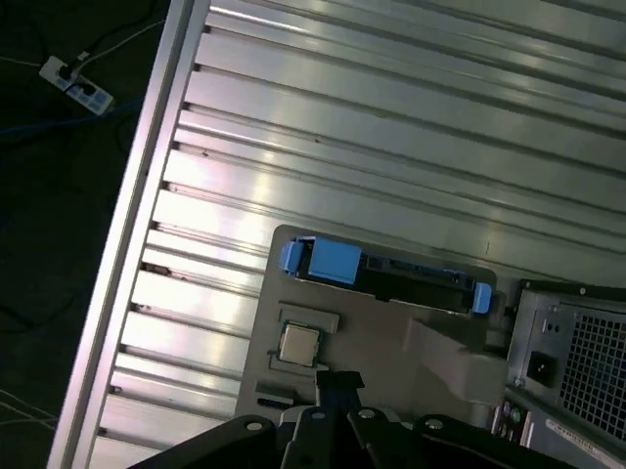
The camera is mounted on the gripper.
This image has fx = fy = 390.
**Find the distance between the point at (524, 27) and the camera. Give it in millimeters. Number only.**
388

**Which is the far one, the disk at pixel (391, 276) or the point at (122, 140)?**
point at (122, 140)

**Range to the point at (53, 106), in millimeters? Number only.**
1196

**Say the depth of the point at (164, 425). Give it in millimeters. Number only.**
362

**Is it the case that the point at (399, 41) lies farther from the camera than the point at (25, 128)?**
no

